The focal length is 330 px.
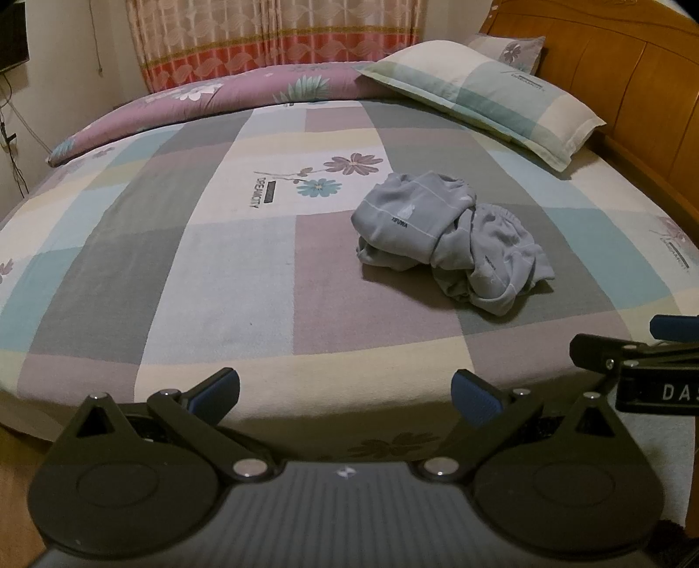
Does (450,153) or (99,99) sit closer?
(450,153)

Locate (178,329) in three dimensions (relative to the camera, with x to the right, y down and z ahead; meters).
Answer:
(-0.104, 0.021, 0.182)

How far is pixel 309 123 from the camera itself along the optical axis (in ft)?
1.339

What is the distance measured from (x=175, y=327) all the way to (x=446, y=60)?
0.520 metres

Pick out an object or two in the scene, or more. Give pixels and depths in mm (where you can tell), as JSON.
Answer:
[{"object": "wooden headboard", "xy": [633, 96]}, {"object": "pillow", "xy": [480, 96], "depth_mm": 381}, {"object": "crumpled grey garment", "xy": [450, 244]}, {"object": "bed", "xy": [218, 279], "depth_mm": 209}, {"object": "rolled purple quilt", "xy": [218, 100], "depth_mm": 459}]

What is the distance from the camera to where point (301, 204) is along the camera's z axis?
0.271 m

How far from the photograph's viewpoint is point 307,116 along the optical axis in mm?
427

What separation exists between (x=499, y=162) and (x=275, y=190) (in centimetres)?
26.5

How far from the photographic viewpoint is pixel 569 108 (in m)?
0.316

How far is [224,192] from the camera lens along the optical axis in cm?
29.1

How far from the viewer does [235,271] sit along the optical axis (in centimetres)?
21.5

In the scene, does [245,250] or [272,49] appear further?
[272,49]

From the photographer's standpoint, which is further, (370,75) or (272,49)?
(272,49)

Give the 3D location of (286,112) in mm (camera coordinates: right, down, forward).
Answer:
(-94, -286, 446)

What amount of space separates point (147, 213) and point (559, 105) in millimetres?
526

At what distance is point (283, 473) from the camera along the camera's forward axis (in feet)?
0.191

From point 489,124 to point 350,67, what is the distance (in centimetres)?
25.9

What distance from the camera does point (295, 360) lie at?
171mm
